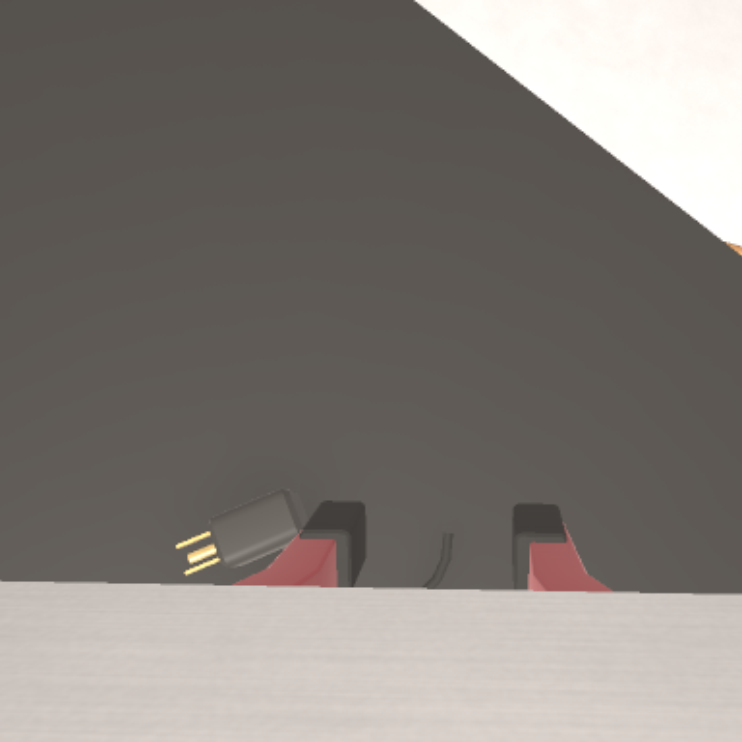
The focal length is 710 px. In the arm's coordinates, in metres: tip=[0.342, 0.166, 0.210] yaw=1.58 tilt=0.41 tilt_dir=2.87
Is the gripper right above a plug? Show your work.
Plug: pixel (252, 530)
Spot straight below the gripper: (417, 533)
Error right in the picture ~ -0.075 m
Error up in the picture ~ 0.000 m
Picture right, in the arm's axes = (cos(yaw), sin(yaw)) = (cos(1.58), sin(1.58)) = (-0.009, 1.000)
Picture up, in the arm's axes = (-sin(yaw), cos(yaw)) = (-1.000, -0.009)
Move = error right * picture right + error up * picture up = -0.075 * (-0.009, 1.000) + 0.000 * (-1.000, -0.009) = (0.001, -0.075) m
Goal = tip + move = (0.342, 0.166) + (0.001, -0.075) = (0.343, 0.091) m
Length of the move = sqrt(0.001**2 + (-0.075)**2) = 0.075 m
Lined up (within 0.02 m)? 0.075 >= 0.02, so no
